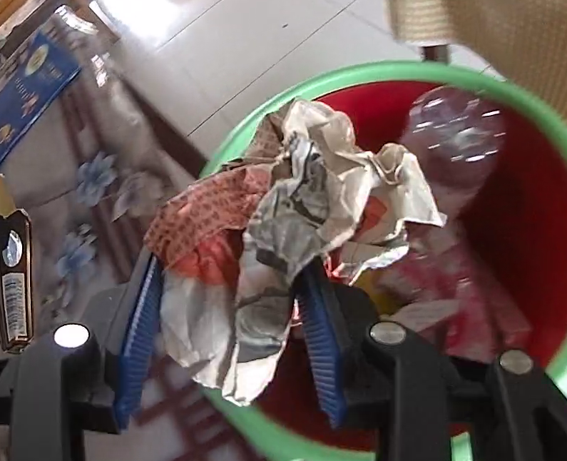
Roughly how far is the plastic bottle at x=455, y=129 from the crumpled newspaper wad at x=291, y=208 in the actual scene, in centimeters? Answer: 16.8 centimeters.
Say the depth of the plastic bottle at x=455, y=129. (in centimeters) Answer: 24.0 centimeters.
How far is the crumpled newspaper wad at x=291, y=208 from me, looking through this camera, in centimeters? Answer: 11.4 centimeters.
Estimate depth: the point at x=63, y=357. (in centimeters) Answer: 7.3 centimeters.
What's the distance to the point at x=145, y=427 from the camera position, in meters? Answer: 0.286 meters.
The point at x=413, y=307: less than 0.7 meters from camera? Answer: Yes.
